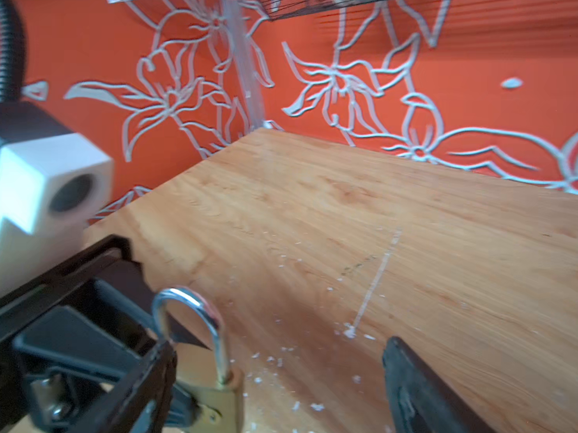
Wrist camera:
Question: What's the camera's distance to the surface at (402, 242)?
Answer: The depth is 0.383 meters.

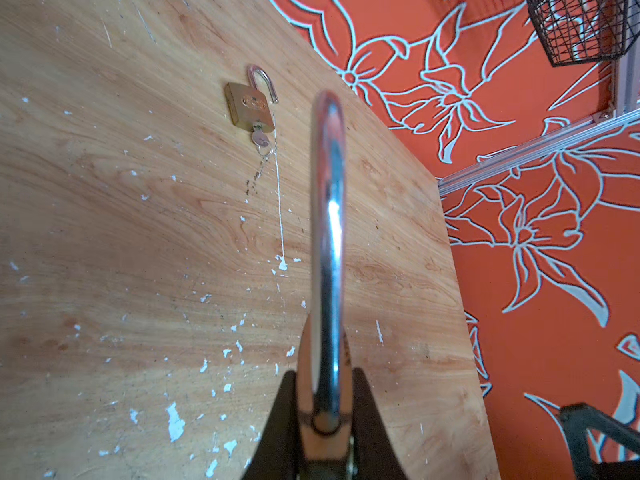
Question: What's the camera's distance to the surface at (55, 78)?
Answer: The depth is 0.172 meters.

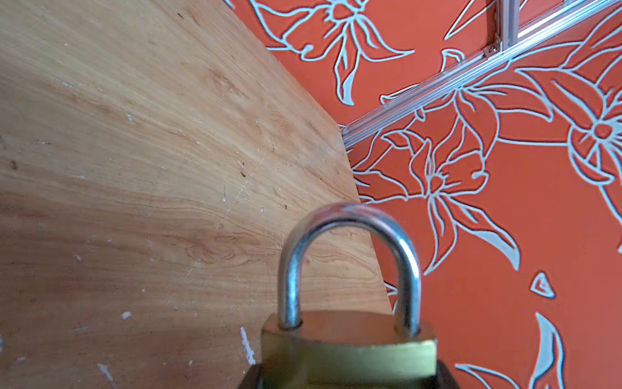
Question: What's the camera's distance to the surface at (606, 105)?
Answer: The depth is 0.511 meters.

